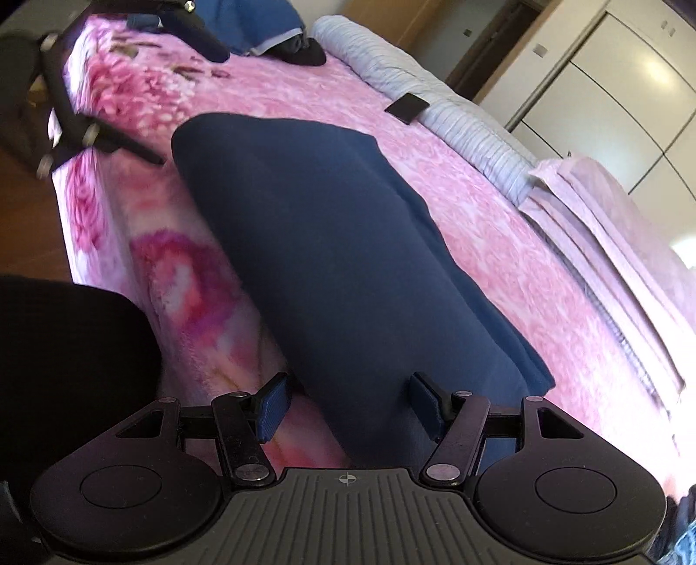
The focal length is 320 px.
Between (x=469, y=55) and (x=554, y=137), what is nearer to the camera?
(x=554, y=137)

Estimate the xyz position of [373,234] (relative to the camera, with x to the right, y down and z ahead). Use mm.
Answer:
(20, -36, 197)

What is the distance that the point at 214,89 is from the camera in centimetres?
33.4

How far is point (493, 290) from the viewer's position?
0.358m

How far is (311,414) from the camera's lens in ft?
0.432

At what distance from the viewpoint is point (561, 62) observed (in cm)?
126.7

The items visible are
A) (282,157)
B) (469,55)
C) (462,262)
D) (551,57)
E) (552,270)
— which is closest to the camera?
(282,157)

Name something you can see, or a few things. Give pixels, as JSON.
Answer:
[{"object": "wardrobe doors", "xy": [644, 74]}]

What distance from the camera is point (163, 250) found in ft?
0.555

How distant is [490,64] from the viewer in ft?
7.005

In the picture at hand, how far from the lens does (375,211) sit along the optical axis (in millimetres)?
215

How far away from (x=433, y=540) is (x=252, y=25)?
76.2 centimetres

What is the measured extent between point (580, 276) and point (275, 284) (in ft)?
2.629

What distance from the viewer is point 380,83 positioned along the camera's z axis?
80.8 centimetres

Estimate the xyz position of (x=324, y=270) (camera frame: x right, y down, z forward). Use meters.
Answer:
(-0.008, -0.011, 0.161)

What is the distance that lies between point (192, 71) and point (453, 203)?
455mm

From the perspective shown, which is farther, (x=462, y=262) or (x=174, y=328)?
(x=462, y=262)

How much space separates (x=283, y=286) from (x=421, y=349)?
7.7 centimetres
